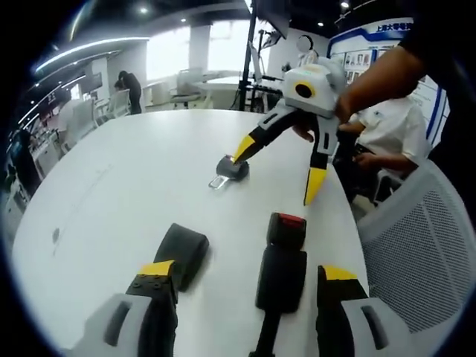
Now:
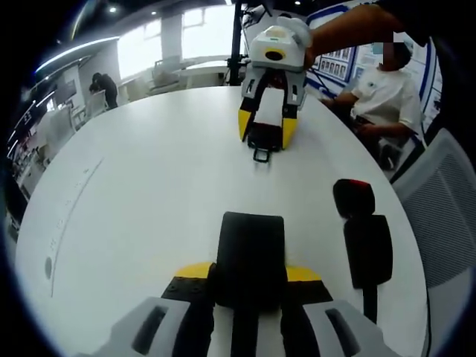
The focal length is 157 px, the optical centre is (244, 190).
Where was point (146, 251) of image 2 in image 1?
[124, 236]
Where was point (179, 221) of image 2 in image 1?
[148, 221]
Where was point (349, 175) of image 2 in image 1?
[300, 208]
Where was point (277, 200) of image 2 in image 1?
[216, 220]
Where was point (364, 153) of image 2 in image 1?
[334, 187]
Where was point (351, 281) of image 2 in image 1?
[255, 303]
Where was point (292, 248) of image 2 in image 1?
[212, 257]
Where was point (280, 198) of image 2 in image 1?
[219, 220]
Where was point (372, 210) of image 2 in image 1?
[301, 245]
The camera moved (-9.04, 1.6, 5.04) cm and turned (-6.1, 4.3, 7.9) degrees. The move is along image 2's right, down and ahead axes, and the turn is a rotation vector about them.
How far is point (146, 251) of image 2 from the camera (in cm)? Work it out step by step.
Match in image 1: (124, 236)
Lens distortion: too large to triangulate
Depth ≈ 12.8 cm
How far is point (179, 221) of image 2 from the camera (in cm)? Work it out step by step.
Match in image 1: (148, 221)
Lens distortion: too large to triangulate
Depth ≈ 15.3 cm
